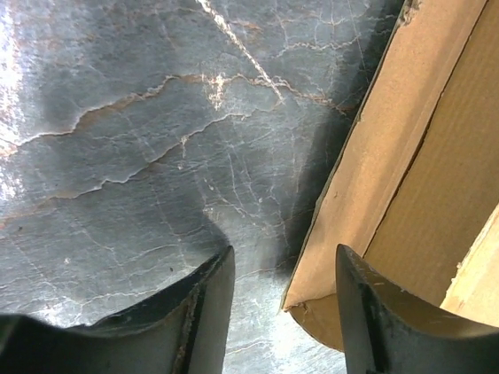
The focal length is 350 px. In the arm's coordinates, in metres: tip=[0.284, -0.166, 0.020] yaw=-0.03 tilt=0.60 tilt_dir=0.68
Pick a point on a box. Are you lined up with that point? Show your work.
Box: pixel (446, 188)
Where the gripper would land if lowered vertically: (270, 241)
Error right in the image ≈ 0.069 m
Error up in the image ≈ 0.025 m
Image right, in the arm's axes = (cos(yaw), sin(yaw)) = (cos(-0.03), sin(-0.03)) = (1.000, -0.030)
Image up, in the arm's axes = (-sin(yaw), cos(yaw)) = (0.030, 1.000)
Move = error right × image right + error up × image up = 0.069 × (1.000, -0.030) + 0.025 × (0.030, 1.000) = (0.070, 0.023) m
New position = tip + move = (0.284, -0.166) + (0.070, 0.023) = (0.354, -0.143) m
Distance to move = √(0.070² + 0.023²) = 0.074 m
Lined up (within 0.02 m)? 0.074 ≥ 0.02, so no
